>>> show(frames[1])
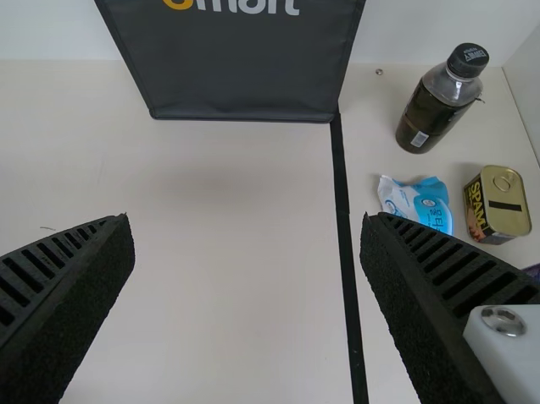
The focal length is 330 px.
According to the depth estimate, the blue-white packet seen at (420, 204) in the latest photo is 0.429 m from the camera.
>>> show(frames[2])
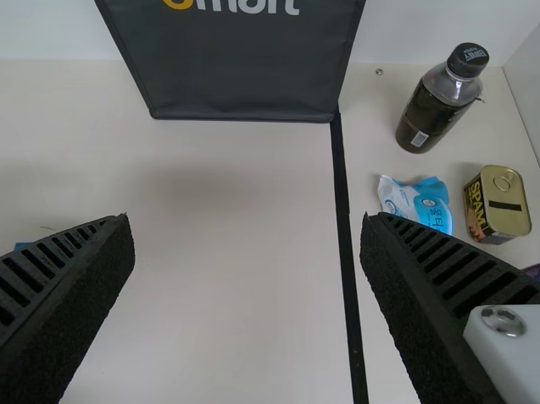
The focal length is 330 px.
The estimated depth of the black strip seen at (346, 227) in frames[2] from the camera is 0.470 m.
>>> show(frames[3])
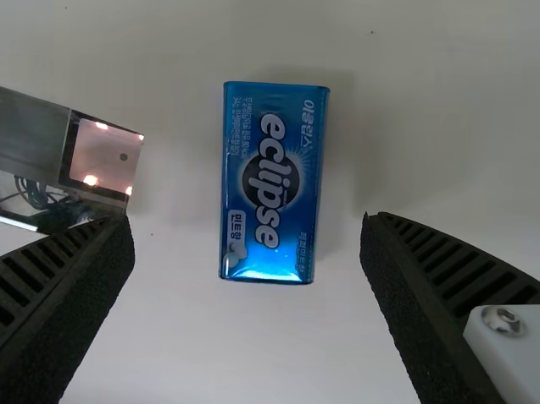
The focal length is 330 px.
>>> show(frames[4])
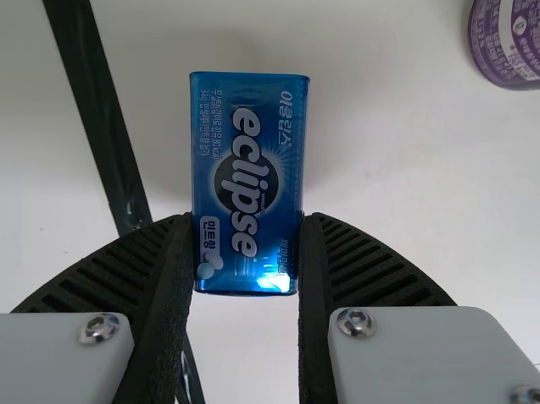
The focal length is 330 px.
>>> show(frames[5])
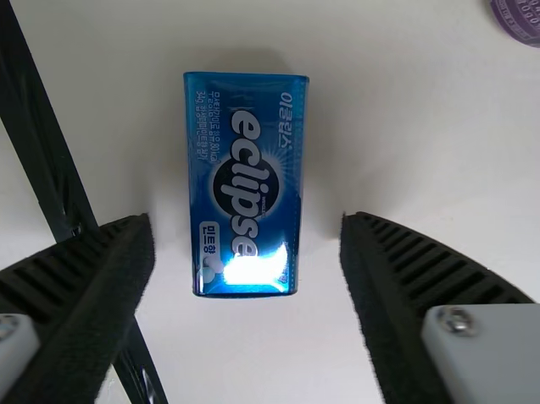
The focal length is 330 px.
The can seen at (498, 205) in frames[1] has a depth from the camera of 0.441 m.
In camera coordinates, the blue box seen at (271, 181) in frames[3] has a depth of 0.125 m.
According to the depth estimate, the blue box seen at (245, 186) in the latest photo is 0.109 m from the camera.
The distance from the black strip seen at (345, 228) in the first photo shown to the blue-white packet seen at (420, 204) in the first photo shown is 0.103 m.
